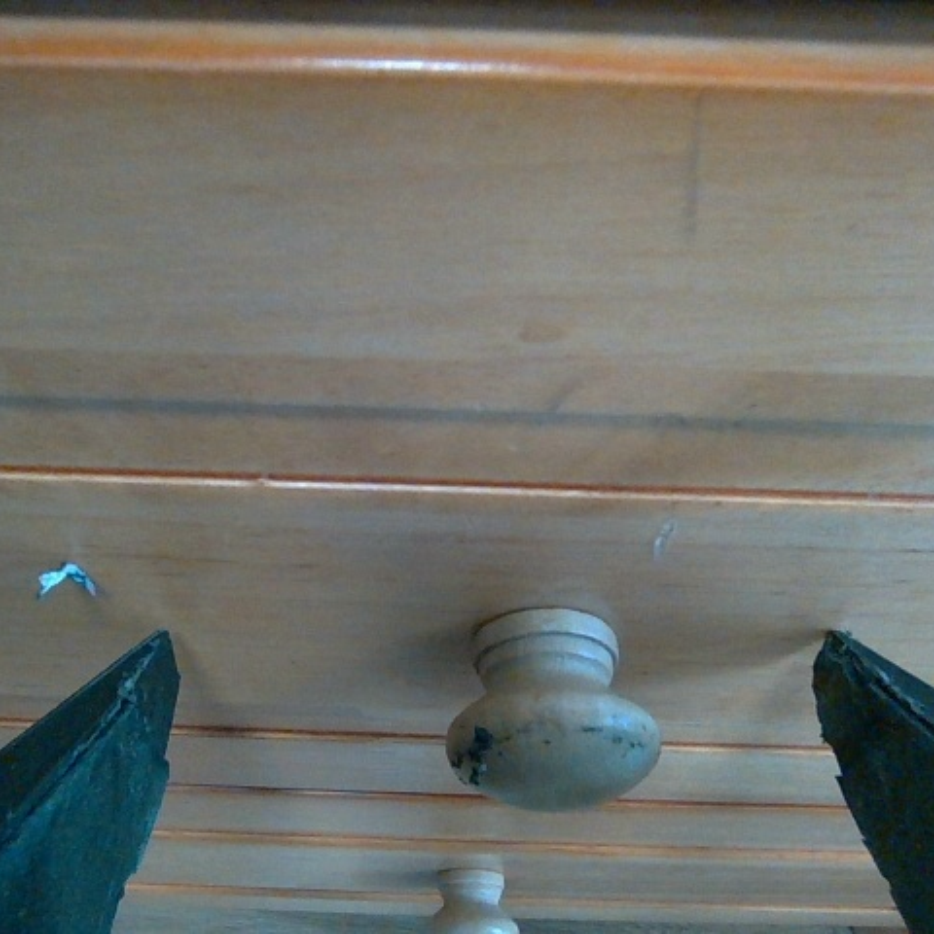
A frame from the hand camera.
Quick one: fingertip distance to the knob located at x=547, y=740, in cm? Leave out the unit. 1.9
